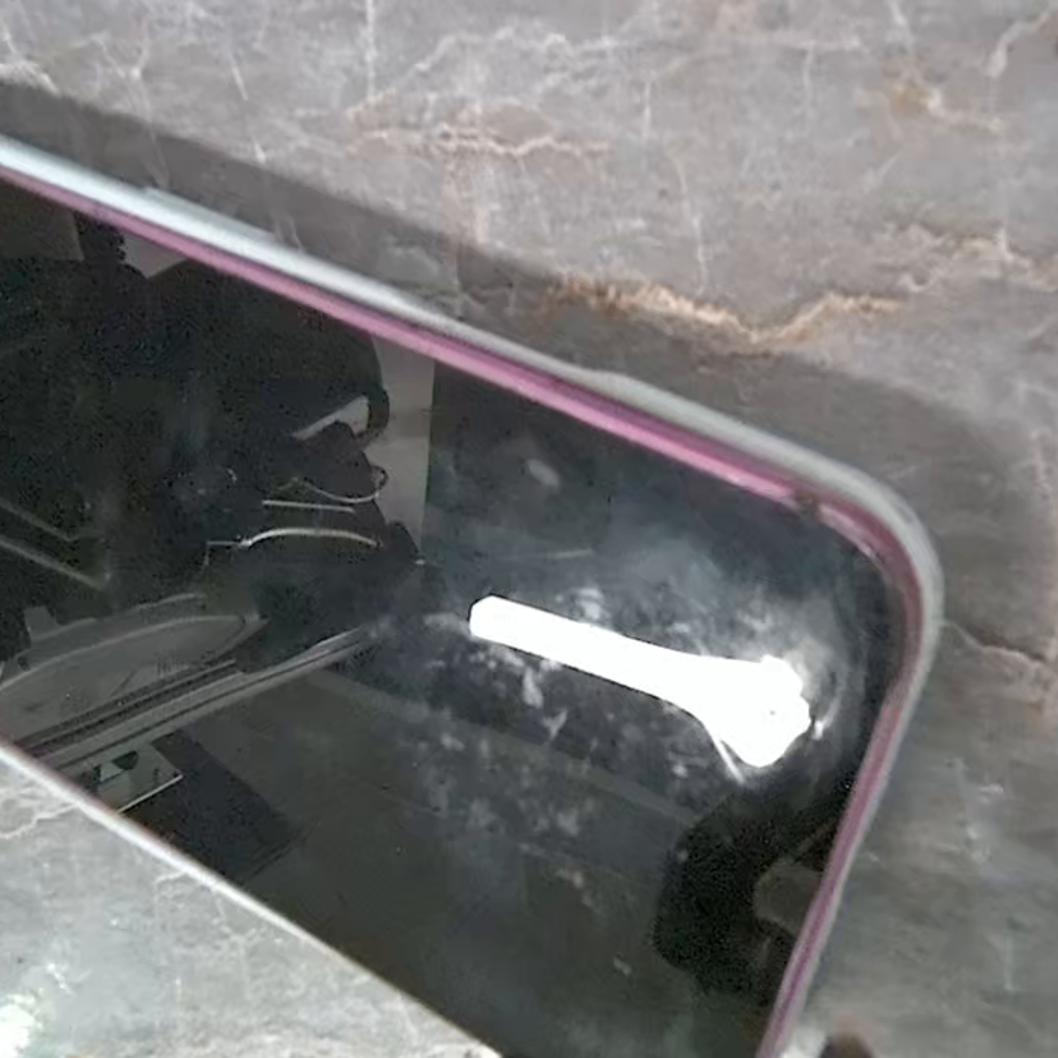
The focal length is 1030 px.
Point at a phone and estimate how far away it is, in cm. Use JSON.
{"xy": [461, 642], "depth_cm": 11.9}
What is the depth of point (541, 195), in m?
0.116
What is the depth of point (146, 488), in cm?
12.9
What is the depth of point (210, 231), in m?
0.120
